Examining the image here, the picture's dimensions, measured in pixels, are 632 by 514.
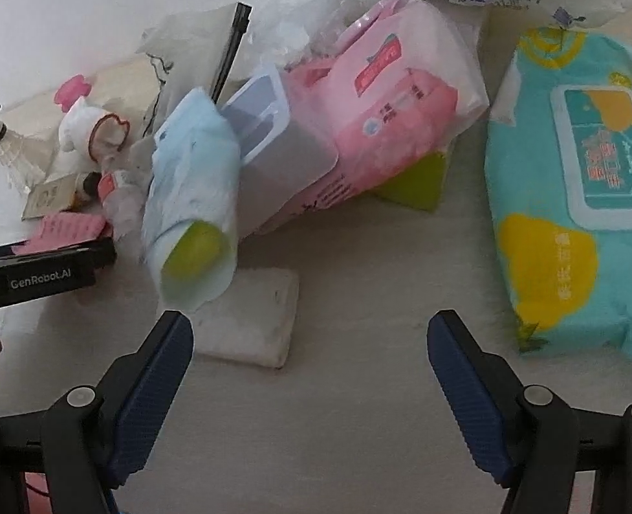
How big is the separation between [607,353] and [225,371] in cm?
19.8

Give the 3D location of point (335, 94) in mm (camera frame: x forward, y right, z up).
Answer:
(182, 10, 78)

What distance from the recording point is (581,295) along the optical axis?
142mm

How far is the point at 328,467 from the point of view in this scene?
0.18 metres

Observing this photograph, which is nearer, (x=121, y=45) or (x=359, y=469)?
(x=359, y=469)

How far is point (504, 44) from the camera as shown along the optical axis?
0.23 m

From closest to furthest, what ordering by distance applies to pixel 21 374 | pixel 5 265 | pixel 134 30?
pixel 5 265, pixel 21 374, pixel 134 30

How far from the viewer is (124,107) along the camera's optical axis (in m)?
0.29

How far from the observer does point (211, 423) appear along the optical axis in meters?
0.20

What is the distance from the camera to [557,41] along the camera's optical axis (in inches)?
7.12

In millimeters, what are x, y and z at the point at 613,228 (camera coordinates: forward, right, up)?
(143, 134, 8)

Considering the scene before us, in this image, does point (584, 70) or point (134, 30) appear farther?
point (134, 30)

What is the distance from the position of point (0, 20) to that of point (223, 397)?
1.279ft

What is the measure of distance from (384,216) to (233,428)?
138 millimetres

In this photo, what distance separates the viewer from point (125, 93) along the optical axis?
298 mm

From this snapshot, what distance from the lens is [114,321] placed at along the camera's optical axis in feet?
0.74

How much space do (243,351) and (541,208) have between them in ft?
0.52

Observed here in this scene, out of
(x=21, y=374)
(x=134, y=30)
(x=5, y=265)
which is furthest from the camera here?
(x=134, y=30)

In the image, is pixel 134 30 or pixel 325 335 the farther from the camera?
pixel 134 30

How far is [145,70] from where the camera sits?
0.30 m

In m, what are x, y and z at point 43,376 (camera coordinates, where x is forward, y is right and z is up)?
(0.225, -0.190, -0.090)

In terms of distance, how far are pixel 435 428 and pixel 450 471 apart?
0.96 inches
